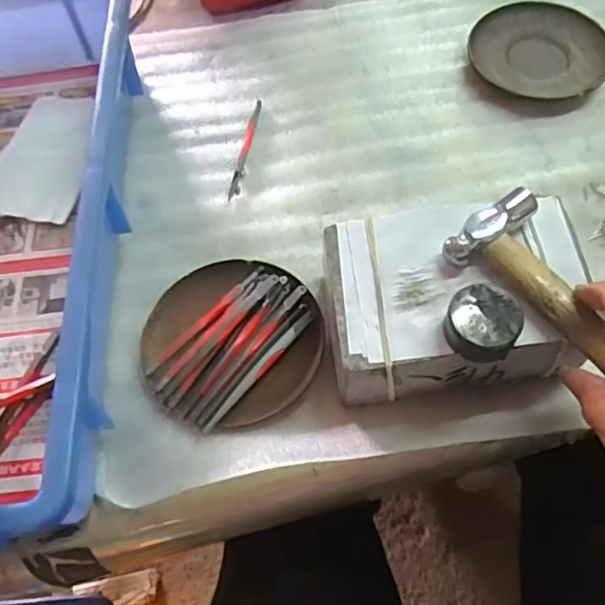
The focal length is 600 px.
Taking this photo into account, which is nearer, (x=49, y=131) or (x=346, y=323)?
(x=346, y=323)

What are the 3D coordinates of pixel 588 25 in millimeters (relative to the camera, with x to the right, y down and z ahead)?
(243, -236, 511)

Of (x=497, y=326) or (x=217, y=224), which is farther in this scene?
(x=217, y=224)

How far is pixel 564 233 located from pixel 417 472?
167 millimetres

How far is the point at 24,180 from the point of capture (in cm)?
47.1

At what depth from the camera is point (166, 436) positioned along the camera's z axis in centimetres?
35.6

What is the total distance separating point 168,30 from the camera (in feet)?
1.885

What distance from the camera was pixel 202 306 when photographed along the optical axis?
398 millimetres

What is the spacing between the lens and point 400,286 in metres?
0.345

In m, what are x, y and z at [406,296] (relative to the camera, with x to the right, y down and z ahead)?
(0.059, -0.003, 0.342)

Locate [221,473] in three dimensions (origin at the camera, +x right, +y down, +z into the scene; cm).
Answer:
(-4.5, 9.5, 33.5)

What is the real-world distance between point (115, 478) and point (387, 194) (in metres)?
0.271

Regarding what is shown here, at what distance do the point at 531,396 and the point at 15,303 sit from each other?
1.146 ft

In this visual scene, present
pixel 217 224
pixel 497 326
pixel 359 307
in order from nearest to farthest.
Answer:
pixel 497 326, pixel 359 307, pixel 217 224

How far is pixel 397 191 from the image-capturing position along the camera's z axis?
0.452 metres

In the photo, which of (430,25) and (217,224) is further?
(430,25)

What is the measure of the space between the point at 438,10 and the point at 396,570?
70.2 centimetres

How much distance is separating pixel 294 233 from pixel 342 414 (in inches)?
5.50

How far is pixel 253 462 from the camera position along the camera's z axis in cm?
33.5

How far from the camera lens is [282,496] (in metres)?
0.361

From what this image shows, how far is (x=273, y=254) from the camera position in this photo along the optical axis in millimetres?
428

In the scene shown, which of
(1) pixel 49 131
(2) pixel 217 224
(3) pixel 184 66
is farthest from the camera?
(3) pixel 184 66

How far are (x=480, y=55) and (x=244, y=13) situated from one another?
0.230m
